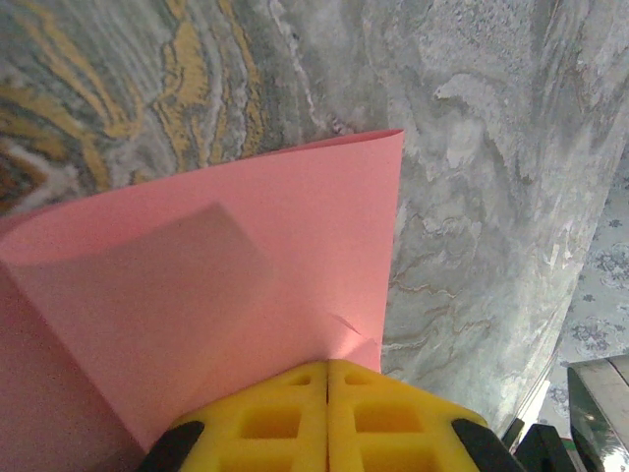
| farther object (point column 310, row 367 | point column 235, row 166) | point column 310, row 367 |
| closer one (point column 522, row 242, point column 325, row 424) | point column 325, row 424 |
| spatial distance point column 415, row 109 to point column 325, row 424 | 71 millimetres |
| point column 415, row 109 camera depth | 92 millimetres |
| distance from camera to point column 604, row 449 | 105 millimetres |
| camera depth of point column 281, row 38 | 59 millimetres |
